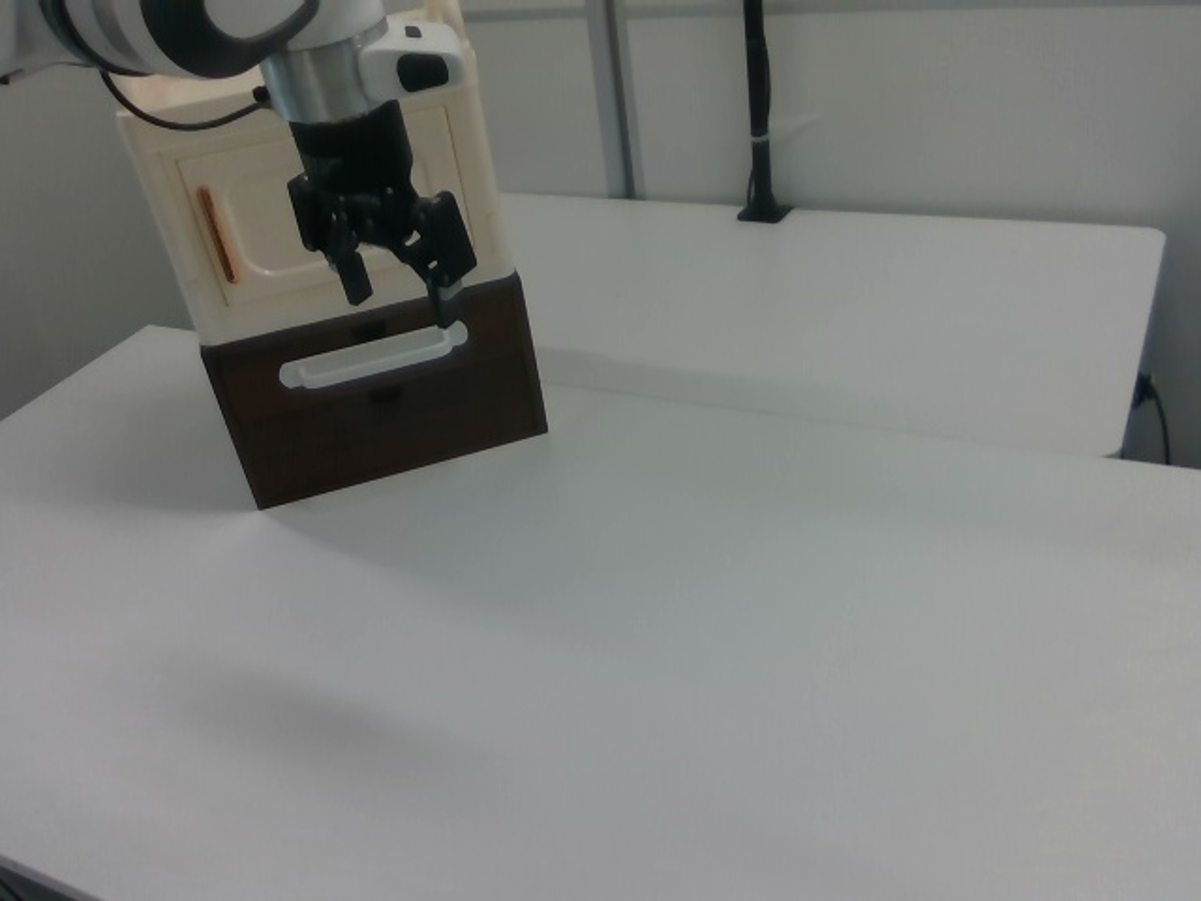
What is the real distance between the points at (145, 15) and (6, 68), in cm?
11.1
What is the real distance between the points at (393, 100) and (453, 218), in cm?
9.0
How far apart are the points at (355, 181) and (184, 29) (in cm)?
16.9
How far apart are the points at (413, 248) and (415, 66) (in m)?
0.129
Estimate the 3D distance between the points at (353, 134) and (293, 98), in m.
0.043
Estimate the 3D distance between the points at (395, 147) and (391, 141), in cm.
0.6
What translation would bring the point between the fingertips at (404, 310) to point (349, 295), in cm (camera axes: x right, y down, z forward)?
-4.4, -1.3, 1.0
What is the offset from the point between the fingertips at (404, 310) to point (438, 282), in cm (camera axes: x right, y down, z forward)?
3.5, -1.3, -6.0
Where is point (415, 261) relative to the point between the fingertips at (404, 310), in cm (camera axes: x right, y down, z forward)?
1.9, -2.7, -6.4
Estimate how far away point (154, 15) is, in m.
0.613
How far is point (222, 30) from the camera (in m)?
0.628
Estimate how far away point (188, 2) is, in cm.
61.3
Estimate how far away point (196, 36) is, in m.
0.624
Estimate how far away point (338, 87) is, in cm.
72.5
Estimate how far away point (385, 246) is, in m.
0.825
